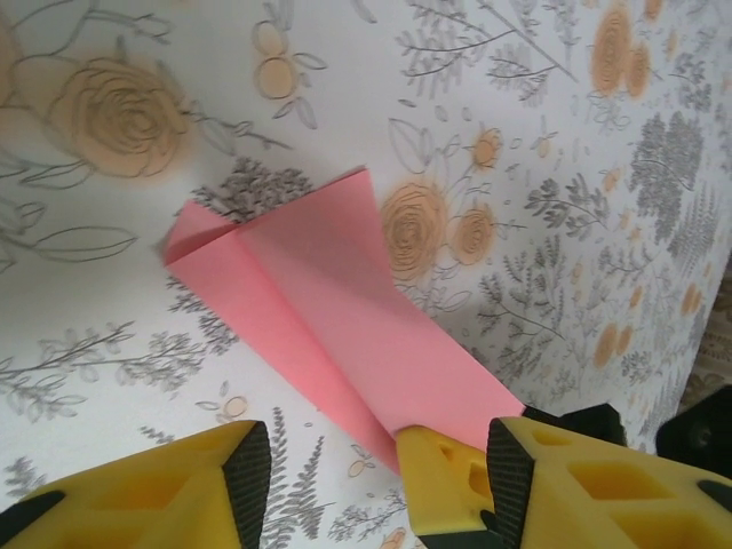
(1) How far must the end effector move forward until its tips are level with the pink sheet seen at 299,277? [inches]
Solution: 2.2
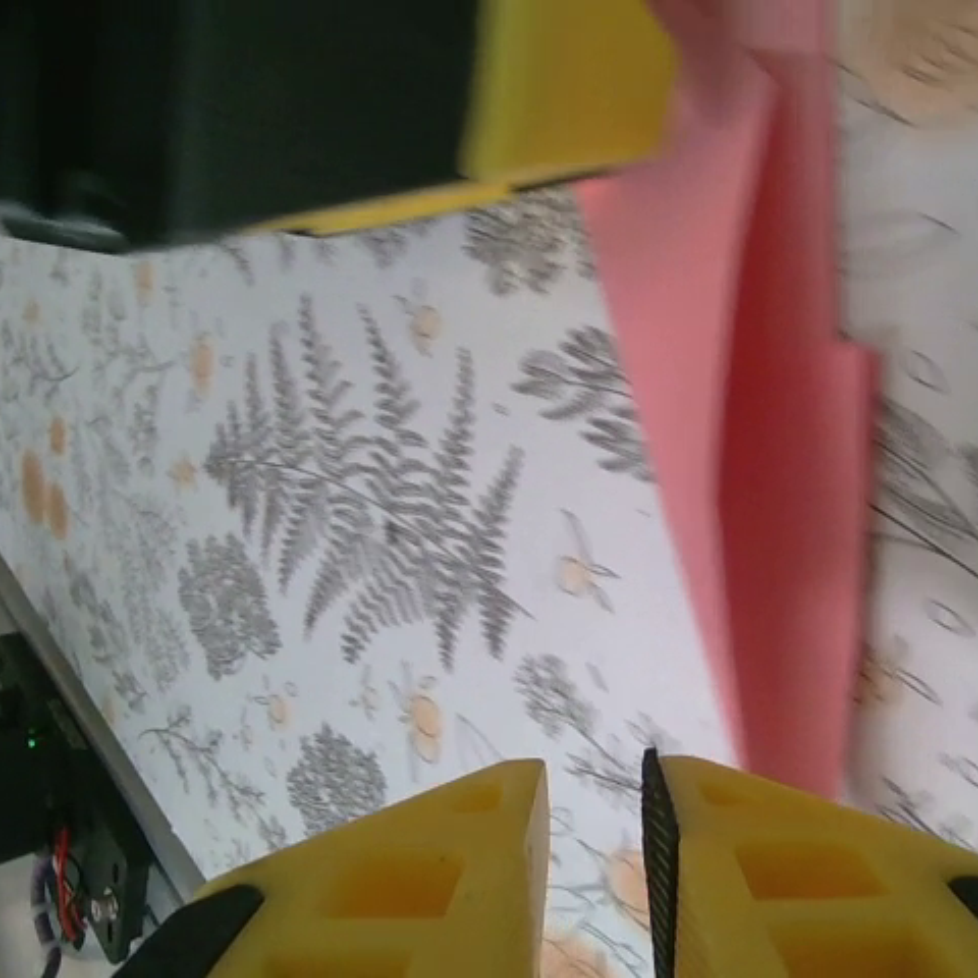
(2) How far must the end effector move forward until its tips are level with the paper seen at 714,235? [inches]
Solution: 2.9
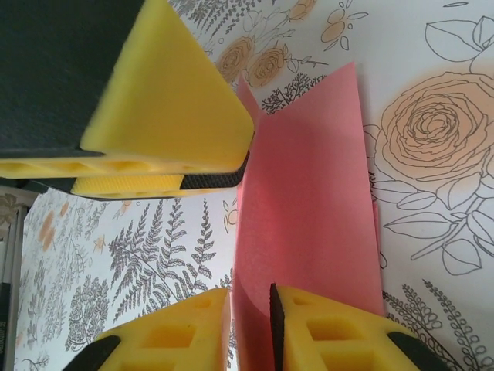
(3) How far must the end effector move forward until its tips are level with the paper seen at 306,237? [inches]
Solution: 0.9
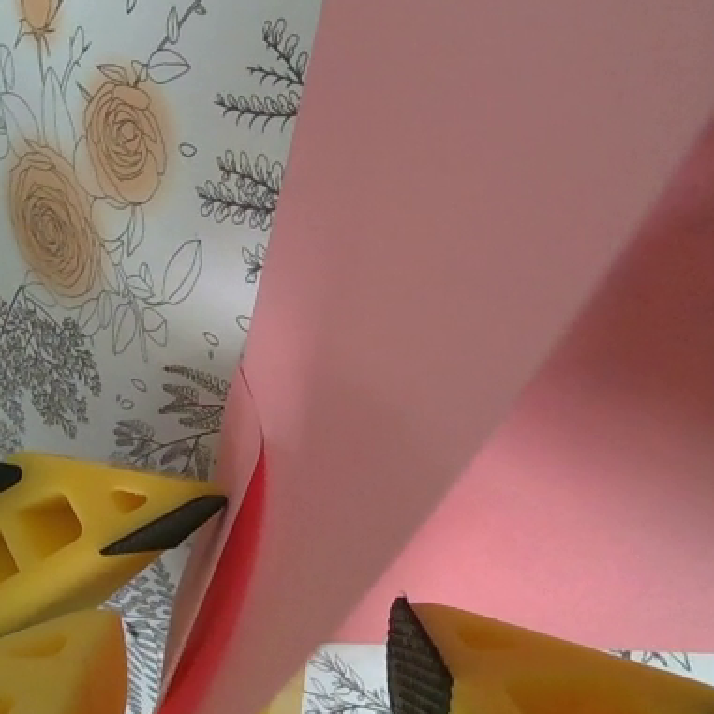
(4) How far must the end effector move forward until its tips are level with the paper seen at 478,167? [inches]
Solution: 1.2
